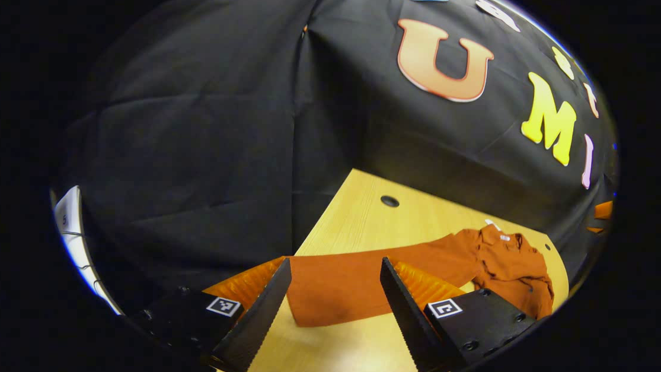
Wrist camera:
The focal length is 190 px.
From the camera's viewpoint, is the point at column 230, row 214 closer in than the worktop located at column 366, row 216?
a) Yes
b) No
b

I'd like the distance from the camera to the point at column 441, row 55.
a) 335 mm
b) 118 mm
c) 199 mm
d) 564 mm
a

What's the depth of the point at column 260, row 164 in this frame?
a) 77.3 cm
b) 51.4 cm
b

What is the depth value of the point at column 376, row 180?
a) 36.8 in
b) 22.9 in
b

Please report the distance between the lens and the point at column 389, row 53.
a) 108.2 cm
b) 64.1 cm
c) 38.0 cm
c

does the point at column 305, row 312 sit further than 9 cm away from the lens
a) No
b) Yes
b

